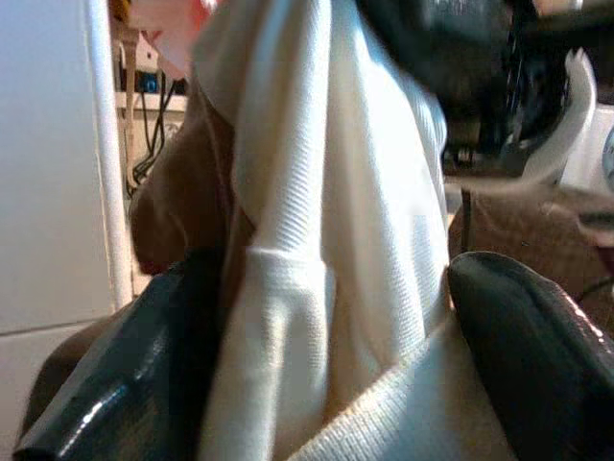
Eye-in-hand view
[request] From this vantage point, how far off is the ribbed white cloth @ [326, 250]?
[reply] approximately 0.077 meters
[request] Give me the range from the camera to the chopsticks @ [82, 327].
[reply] not found
